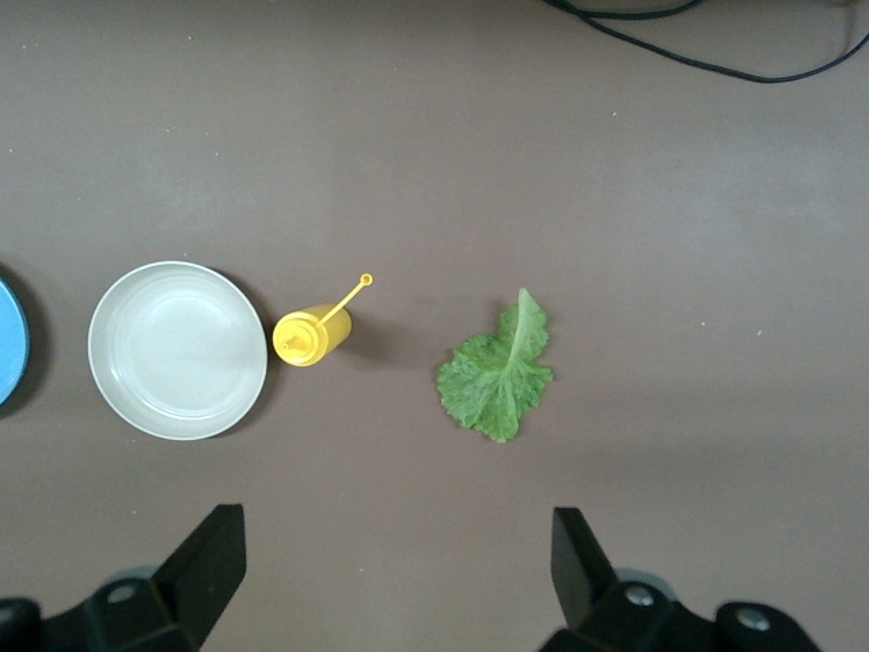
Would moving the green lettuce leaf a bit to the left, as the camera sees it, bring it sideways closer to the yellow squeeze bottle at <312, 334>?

Yes.

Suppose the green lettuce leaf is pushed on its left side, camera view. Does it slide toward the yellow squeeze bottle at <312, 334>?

No.

